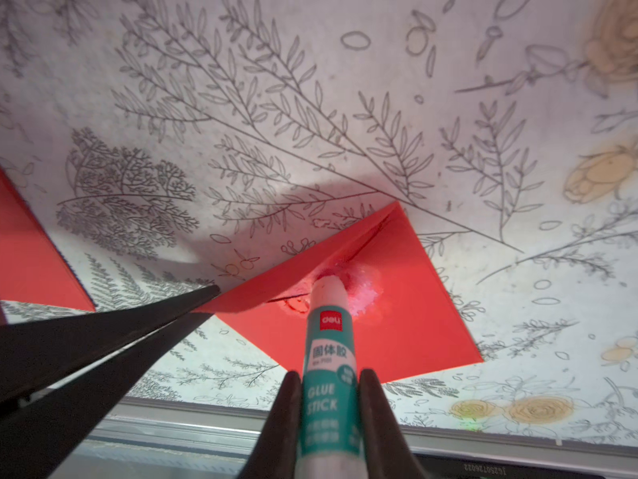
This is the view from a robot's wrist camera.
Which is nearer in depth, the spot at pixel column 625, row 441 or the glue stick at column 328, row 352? The glue stick at column 328, row 352
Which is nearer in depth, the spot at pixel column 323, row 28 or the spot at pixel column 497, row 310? The spot at pixel column 323, row 28
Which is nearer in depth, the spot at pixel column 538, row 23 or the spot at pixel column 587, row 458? The spot at pixel column 538, row 23
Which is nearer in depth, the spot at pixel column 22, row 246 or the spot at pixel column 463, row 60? The spot at pixel column 463, row 60
